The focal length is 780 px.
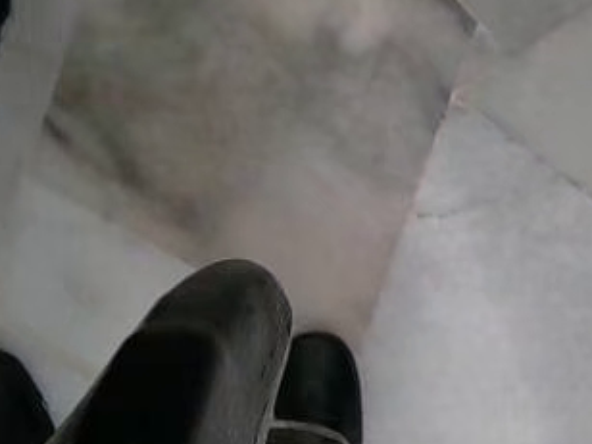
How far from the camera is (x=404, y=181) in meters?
0.611

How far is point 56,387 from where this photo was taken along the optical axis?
640 mm

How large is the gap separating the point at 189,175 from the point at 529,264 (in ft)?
0.912

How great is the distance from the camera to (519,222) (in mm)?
606

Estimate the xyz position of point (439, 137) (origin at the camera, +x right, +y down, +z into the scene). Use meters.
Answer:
(0.112, -0.066, 0.609)

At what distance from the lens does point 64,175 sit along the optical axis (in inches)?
24.84

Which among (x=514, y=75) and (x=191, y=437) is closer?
(x=191, y=437)

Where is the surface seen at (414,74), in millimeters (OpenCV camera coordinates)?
(92, -115, 609)

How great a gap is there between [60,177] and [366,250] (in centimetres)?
24.6

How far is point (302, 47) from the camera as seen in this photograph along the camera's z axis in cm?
61.6

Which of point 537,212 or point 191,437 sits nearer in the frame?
point 191,437

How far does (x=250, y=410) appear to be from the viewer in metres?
0.082

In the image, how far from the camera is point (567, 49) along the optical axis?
1.967ft

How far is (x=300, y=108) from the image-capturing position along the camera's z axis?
0.617 meters

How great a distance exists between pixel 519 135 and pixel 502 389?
203mm

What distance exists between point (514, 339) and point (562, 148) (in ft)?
0.512

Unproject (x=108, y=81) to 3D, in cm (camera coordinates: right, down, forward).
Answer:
(-14.5, -10.8, 62.7)

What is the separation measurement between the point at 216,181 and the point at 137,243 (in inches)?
3.12

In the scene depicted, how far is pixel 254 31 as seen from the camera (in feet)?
2.029

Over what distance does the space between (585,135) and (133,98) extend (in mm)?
356
